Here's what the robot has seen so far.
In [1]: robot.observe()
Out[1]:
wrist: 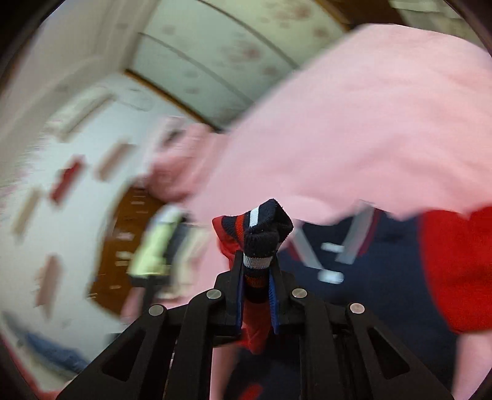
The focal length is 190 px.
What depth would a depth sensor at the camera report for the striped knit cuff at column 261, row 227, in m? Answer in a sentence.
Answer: Along the camera's viewing axis, the striped knit cuff at column 261, row 227 is 0.08 meters out.
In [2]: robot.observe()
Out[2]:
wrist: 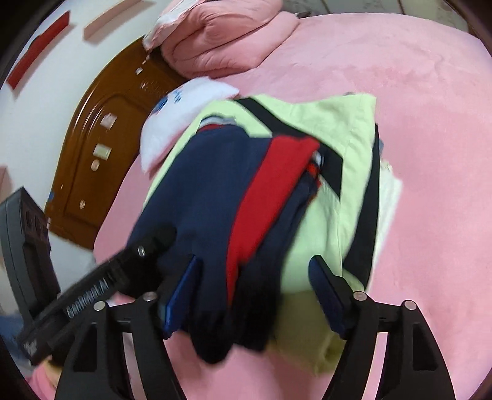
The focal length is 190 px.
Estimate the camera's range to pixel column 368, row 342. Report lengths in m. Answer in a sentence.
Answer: The range from the camera to pixel column 368, row 342 is 0.04 meters.
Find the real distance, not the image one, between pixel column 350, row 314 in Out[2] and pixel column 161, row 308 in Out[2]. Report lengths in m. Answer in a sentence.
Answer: Pixel column 350, row 314 in Out[2] and pixel column 161, row 308 in Out[2] are 0.08 meters apart.
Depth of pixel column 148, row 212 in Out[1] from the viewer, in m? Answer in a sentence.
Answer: Looking through the camera, pixel column 148, row 212 in Out[1] is about 1.79 meters away.
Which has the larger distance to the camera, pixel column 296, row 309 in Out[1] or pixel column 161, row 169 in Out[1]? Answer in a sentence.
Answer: In terms of distance to the camera, between pixel column 296, row 309 in Out[1] and pixel column 161, row 169 in Out[1] the larger belongs to pixel column 161, row 169 in Out[1].
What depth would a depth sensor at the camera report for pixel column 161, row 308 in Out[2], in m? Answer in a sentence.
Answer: The camera is separated from pixel column 161, row 308 in Out[2] by 0.07 meters.
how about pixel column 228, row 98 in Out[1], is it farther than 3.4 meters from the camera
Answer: no
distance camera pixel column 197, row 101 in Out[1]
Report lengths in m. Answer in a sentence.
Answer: Pixel column 197, row 101 in Out[1] sits 2.51 meters from the camera.
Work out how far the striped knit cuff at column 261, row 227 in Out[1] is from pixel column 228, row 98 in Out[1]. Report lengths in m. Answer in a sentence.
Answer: The direct distance between the striped knit cuff at column 261, row 227 in Out[1] and pixel column 228, row 98 in Out[1] works out to 2.87 meters.
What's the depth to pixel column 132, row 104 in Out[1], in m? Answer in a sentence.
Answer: Pixel column 132, row 104 in Out[1] appears at a camera distance of 2.18 meters.
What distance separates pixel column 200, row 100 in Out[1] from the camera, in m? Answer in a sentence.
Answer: Seen from the camera, pixel column 200, row 100 in Out[1] lies at a depth of 2.50 meters.
